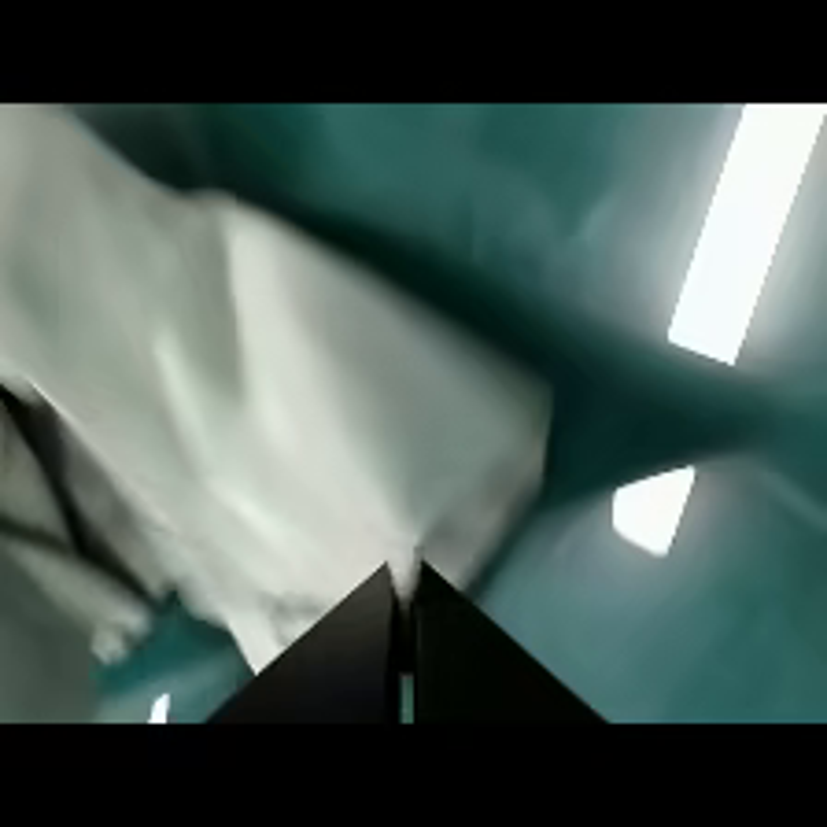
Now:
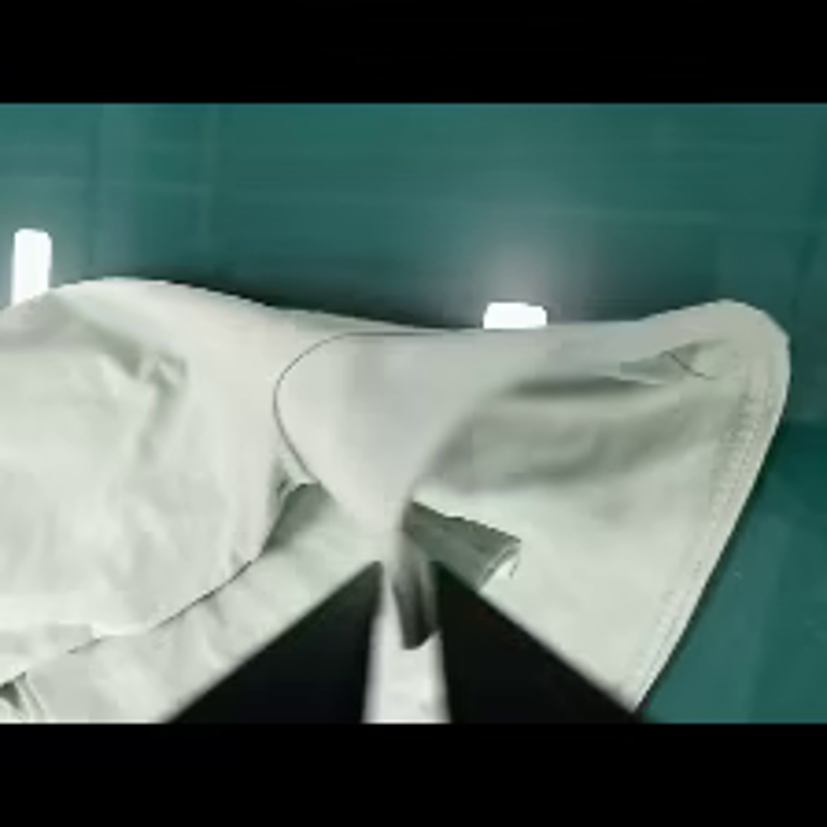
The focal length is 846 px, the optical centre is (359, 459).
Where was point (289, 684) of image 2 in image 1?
on the gripper
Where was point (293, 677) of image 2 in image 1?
on the gripper
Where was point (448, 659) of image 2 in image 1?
on the gripper
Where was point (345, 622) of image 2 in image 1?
on the gripper
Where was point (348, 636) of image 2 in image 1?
on the gripper
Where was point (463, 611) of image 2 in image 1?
on the gripper
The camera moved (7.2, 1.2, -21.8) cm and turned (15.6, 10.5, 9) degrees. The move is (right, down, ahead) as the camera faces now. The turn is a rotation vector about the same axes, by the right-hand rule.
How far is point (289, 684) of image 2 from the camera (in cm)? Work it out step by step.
In image 1: it moves with the camera, so can't triangulate
Depth by eye ~ 11.3 cm
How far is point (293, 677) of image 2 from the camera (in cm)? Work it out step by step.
In image 1: it moves with the camera, so can't triangulate
Depth by eye ~ 11.6 cm
